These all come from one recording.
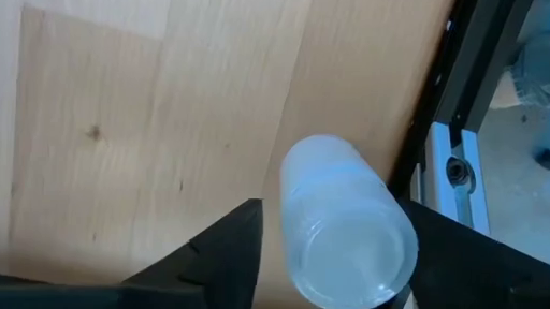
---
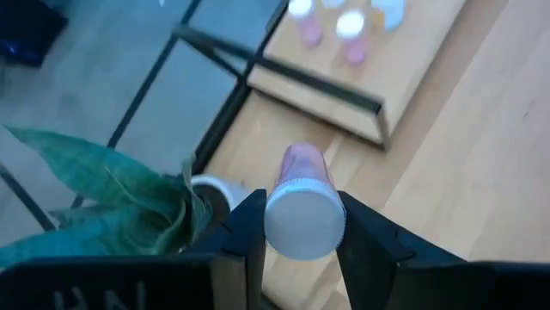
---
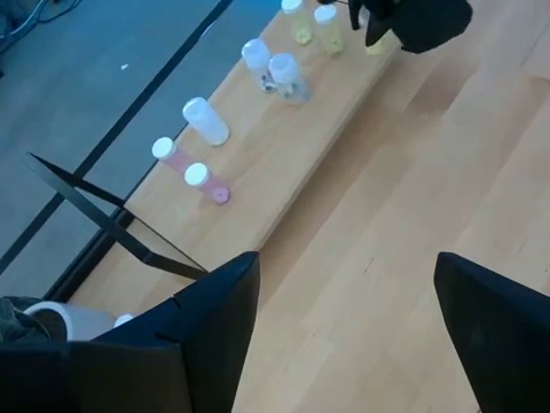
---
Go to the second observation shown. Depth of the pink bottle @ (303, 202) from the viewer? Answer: approx. 8.4 cm
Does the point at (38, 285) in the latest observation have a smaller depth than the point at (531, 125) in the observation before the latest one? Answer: no
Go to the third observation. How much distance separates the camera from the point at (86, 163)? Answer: approx. 193.4 cm
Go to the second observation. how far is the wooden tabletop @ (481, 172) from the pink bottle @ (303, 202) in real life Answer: approx. 31.0 cm
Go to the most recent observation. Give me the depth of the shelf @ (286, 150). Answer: approx. 45.8 cm
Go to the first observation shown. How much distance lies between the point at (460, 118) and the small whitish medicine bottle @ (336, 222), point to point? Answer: approx. 8.8 cm
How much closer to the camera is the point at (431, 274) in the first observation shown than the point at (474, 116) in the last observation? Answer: 35.9 cm
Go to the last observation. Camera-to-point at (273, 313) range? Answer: approx. 43.2 cm
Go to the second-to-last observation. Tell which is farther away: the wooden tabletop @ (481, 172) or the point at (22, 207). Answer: the point at (22, 207)
